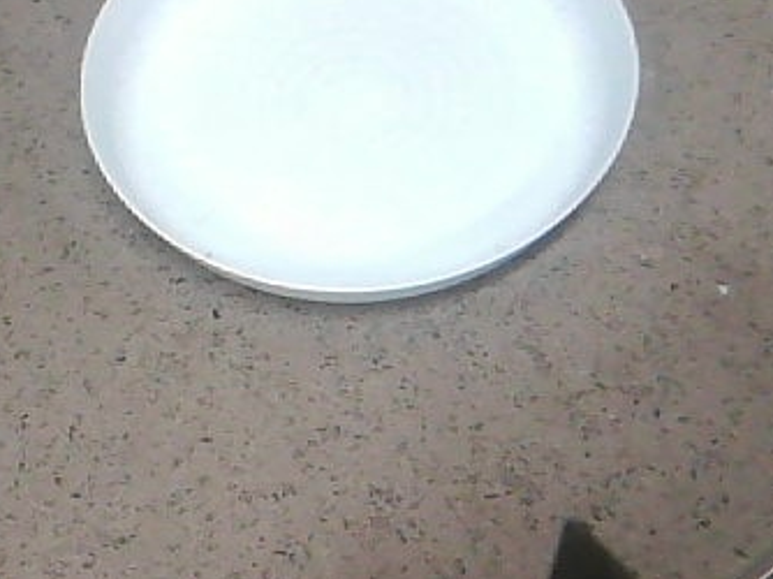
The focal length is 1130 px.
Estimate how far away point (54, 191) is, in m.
0.386
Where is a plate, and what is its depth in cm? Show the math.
Pixel: (359, 79)
Endpoints: (82, 86), (637, 86)
Size in the image = 637 - 82 = 555 px
Actual size: about 18.2 cm
Depth = focal length * actual size / size in the image = 1130 * 18.2 / 555 = 37.1 cm
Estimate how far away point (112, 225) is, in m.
0.377
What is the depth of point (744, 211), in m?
0.360
